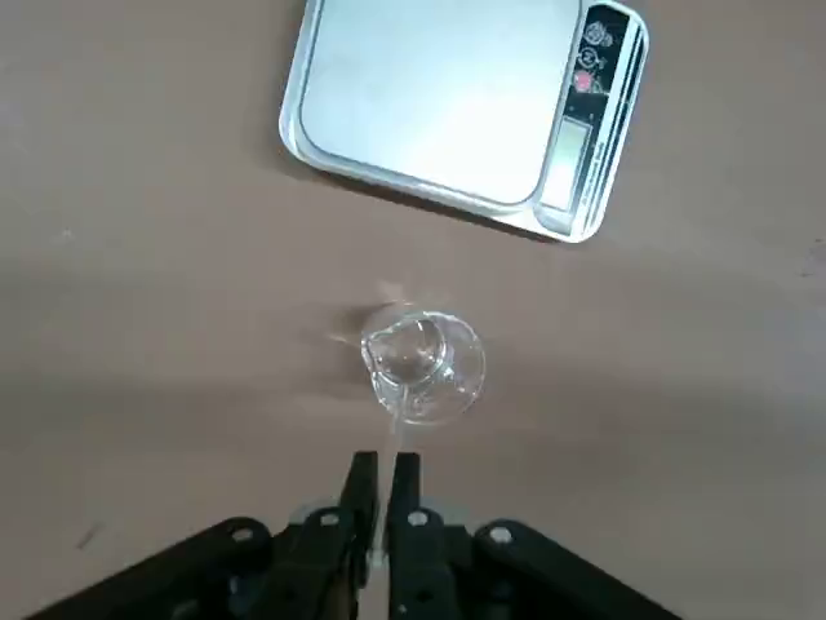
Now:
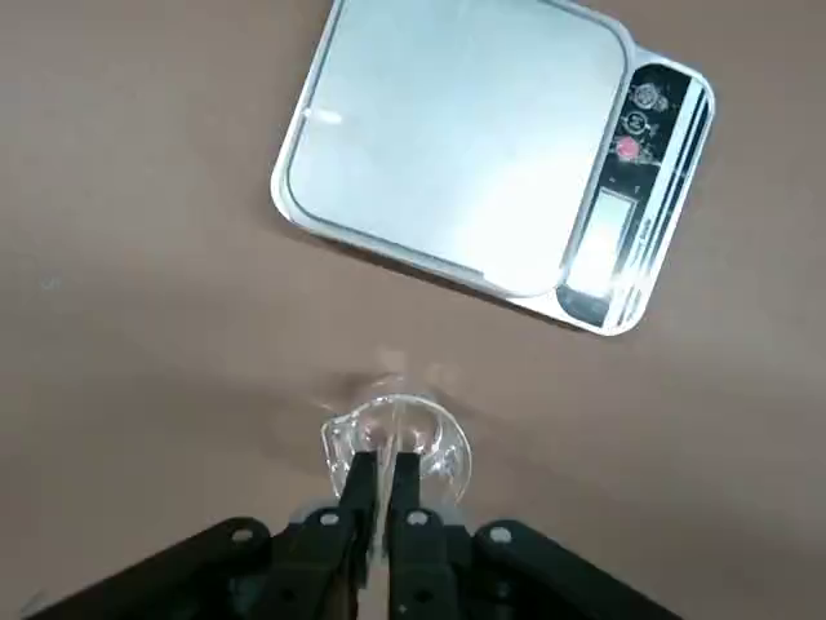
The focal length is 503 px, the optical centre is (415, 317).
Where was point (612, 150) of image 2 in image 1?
[572, 82]
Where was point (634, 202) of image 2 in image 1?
[589, 127]
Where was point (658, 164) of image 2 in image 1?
[607, 94]
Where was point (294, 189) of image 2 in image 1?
[307, 127]
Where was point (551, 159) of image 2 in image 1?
[524, 92]
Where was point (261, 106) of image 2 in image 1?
[253, 53]
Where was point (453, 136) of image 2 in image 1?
[441, 74]
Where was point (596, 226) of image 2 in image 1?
[561, 150]
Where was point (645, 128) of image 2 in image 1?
[596, 62]
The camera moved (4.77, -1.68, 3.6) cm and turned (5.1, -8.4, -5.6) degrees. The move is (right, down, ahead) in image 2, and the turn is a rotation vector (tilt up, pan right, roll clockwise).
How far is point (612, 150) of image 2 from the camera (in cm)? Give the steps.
Match in image 1: (572, 82)
Lens distortion: small
Corrected for the turn = (572, 82) rotated by (-5.1, 8.4, 5.6) degrees = (671, 142)
Shift in x = 671 - 612 = 59 px
Pixels from centre = 671 - 415 = 256 px
Depth = (focal length * move right - pixels from centre * move ahead) / shift = (503 * 4.77 - 256 * 3.6) / 59 = (2399.31 - 921.6) / 59 = 1477.71 / 59 = 25.0 cm
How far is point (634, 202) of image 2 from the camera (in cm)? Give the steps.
Match in image 1: (589, 127)
Lens distortion: small
Corrected for the turn = (589, 127) rotated by (-5.1, 8.4, 5.6) degrees = (687, 188)
Shift in x = 687 - 634 = 53 px
Pixels from centre = 687 - 415 = 272 px
Depth = (focal length * move right - pixels from centre * move ahead) / shift = (503 * 4.77 - 272 * 3.6) / 53 = (2399.31 - 979.2) / 53 = 1420.11 / 53 = 26.8 cm
